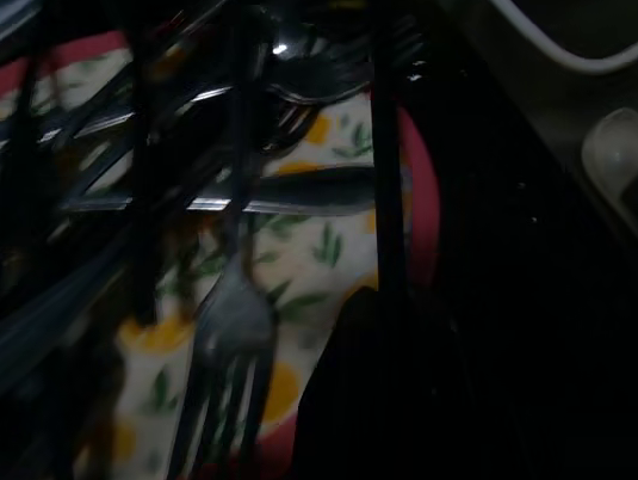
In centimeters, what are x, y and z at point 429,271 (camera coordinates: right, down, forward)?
(3.3, 0.9, 14.3)

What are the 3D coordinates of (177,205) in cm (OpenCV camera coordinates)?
(-4.5, -1.1, 15.5)

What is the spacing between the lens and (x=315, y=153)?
0.174m

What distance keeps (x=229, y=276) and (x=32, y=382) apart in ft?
0.186

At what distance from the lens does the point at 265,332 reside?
0.457 feet

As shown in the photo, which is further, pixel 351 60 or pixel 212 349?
pixel 351 60

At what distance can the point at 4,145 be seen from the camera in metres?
0.175

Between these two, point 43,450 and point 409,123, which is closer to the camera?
point 43,450

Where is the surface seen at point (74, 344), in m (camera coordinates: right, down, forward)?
(-0.066, 0.028, 0.133)

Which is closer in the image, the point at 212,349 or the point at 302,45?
the point at 212,349

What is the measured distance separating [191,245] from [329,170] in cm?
5.2

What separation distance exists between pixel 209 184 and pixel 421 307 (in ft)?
0.301

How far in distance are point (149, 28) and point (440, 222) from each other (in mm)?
151

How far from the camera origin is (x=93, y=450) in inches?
4.89

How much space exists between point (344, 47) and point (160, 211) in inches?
3.85

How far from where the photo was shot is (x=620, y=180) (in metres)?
0.416

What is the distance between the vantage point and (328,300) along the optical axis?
146mm

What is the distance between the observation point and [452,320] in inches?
3.44

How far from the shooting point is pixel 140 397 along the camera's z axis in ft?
0.433

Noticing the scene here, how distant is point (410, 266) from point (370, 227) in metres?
0.021

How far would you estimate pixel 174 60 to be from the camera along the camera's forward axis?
0.195 metres
